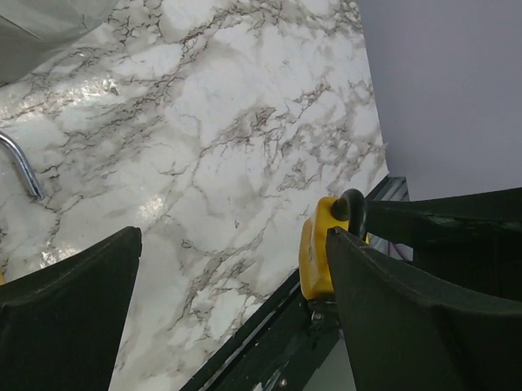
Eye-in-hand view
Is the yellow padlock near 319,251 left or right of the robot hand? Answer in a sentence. With the gripper as reference, the yellow padlock near 319,251 sits to the right.
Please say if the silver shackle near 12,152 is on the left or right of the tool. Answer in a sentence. For alignment with the silver shackle near 12,152, the direction of travel is left.
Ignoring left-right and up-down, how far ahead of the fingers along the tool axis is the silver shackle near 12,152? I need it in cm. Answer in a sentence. The gripper's remaining advance to be level with the silver shackle near 12,152 is 8.2 centimetres.
